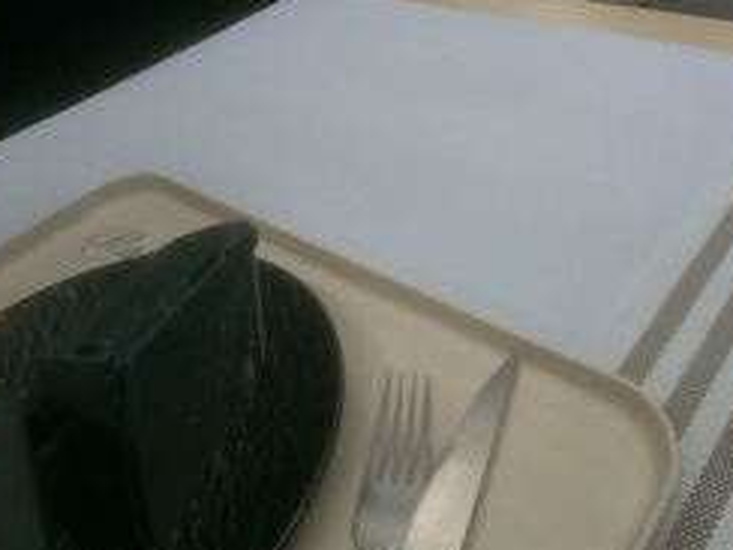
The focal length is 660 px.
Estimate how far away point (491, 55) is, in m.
0.512
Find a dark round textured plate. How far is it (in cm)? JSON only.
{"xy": [244, 515], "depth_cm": 22.0}
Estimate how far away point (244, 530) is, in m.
0.216
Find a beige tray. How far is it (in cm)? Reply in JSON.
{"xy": [578, 485], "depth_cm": 22.8}
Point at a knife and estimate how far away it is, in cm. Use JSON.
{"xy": [446, 518], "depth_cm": 22.3}
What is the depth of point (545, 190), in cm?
36.9
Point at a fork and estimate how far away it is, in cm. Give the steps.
Location: (395, 482)
Edges: (368, 467), (427, 480)
Span in the image = √((427 − 368)² + (480 − 467)²) = 60 px
Actual span ≈ 2.3 cm
Distance = focal length × actual span ÷ span in the image = 660 × 2.3 ÷ 60 = 25.3 cm
